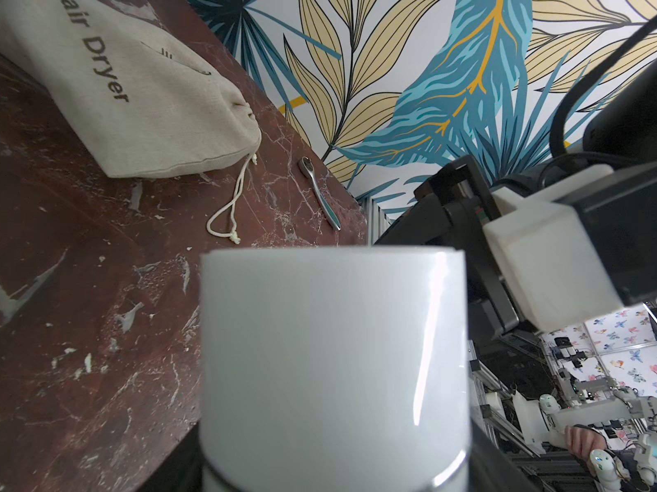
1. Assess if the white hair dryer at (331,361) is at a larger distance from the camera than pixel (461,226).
no
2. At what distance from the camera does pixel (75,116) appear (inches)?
8.0 inches
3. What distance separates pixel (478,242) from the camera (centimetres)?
14.6 centimetres
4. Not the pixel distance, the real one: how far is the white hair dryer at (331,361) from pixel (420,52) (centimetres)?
61.8 centimetres
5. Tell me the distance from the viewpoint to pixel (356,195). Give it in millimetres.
759 millimetres
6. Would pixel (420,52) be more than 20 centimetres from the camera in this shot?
yes
